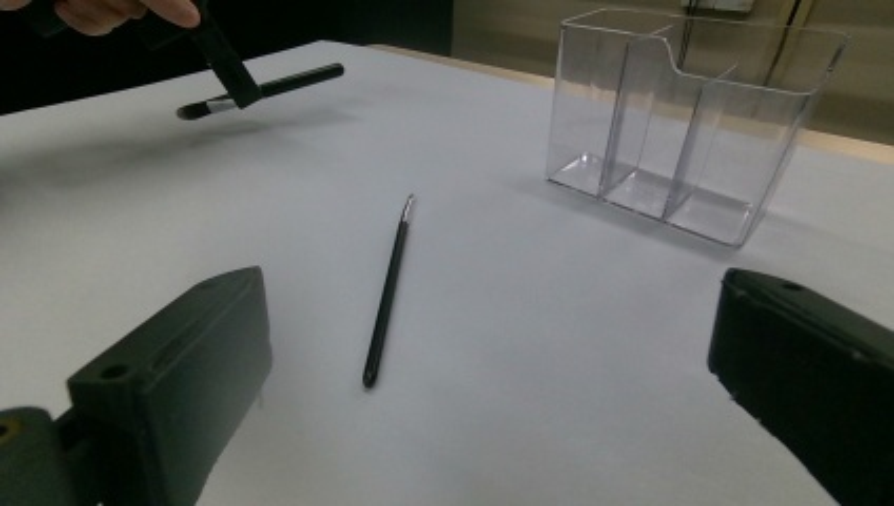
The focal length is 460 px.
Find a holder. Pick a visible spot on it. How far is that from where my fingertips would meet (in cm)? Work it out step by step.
Where the fingertips would meet: pixel (482, 286), depth ≈ 11.2 cm
Holder: pixel (688, 91), depth ≈ 22.6 cm
Forward = object depth − fingertip depth = 22.6 − 11.2 = 11.4 cm
Right of the fingertips ≈ 11.2 cm
Down from the fingertips ≈ -8.9 cm
Straight-line distance = √(forward² + right² + down²) = √(11.4² + 11.2² + (-8.9)²) = 18.3 cm
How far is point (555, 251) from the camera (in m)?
0.253
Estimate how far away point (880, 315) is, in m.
0.208
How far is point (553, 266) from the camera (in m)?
0.243
